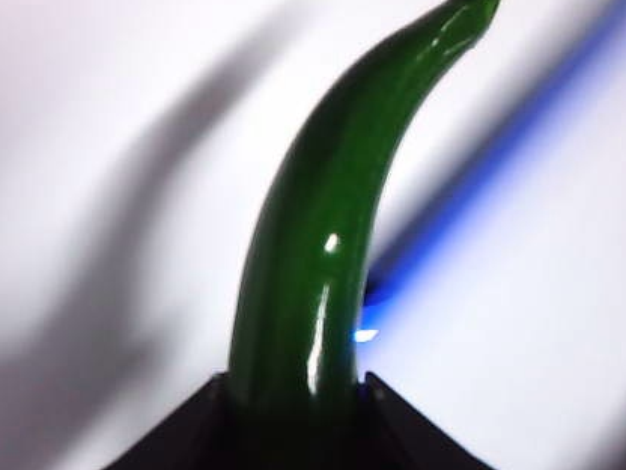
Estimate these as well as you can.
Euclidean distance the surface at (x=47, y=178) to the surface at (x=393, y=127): 13.1 centimetres
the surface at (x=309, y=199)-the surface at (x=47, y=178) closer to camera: the surface at (x=309, y=199)
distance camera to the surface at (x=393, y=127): 12.0 centimetres
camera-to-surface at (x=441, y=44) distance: 12.8 centimetres
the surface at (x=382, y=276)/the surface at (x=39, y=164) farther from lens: the surface at (x=382, y=276)
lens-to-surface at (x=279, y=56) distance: 23.9 centimetres
